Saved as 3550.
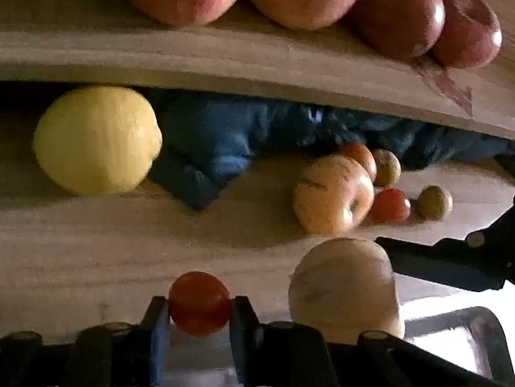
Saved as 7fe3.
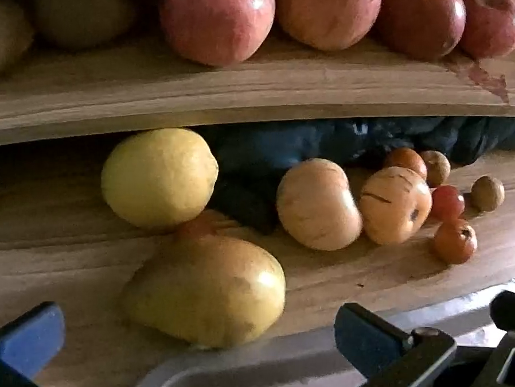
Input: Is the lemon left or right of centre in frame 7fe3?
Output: Left.
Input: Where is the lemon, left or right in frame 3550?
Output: Left.
